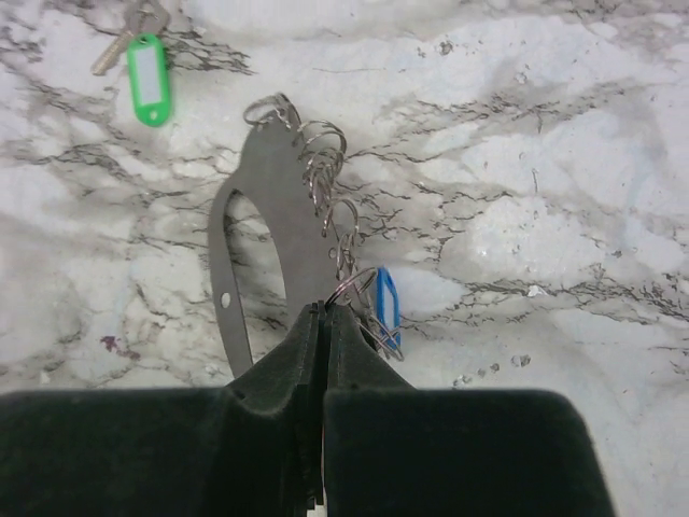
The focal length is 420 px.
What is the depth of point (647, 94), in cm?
20.9
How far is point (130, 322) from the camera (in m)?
0.236
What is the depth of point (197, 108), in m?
0.229
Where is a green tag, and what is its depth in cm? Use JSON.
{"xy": [146, 70], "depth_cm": 22.6}
